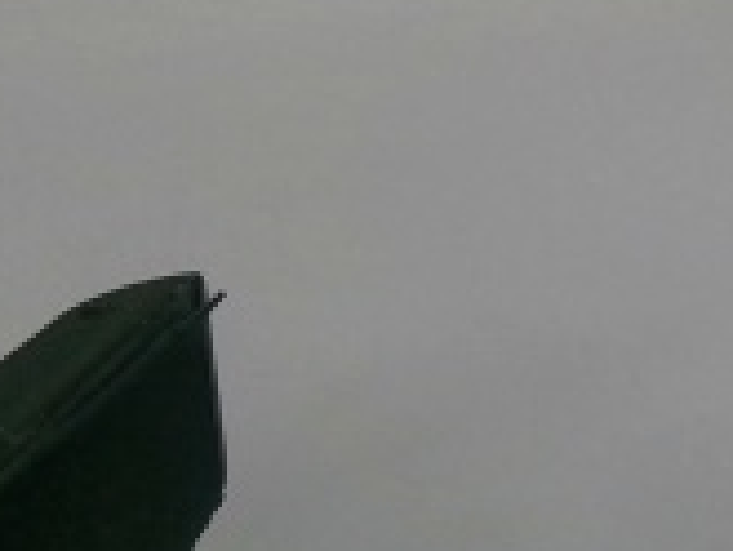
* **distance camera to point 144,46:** 32.1 cm.
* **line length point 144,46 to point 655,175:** 16.7 cm.
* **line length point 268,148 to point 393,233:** 5.1 cm.
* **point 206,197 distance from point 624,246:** 10.7 cm.
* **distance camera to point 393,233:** 24.3 cm.
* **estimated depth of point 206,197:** 25.9 cm.
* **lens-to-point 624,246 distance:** 23.3 cm.
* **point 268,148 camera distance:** 27.4 cm.
